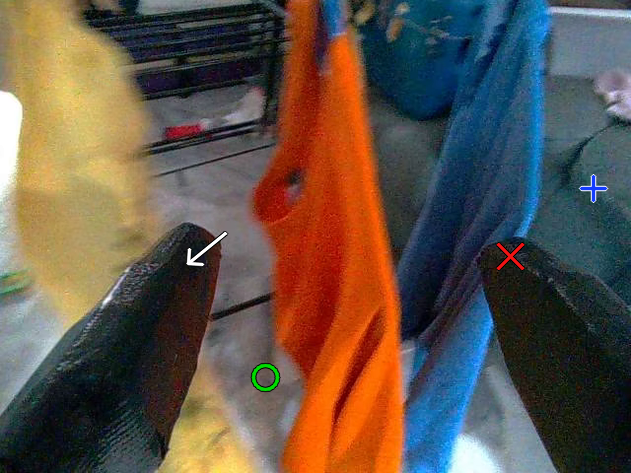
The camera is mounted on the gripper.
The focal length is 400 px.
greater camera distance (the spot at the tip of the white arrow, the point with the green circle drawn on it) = The point with the green circle drawn on it.
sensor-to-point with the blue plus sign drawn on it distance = 55 centimeters.
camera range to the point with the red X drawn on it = 9 centimeters.
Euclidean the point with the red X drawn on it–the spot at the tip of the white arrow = 7 centimeters.
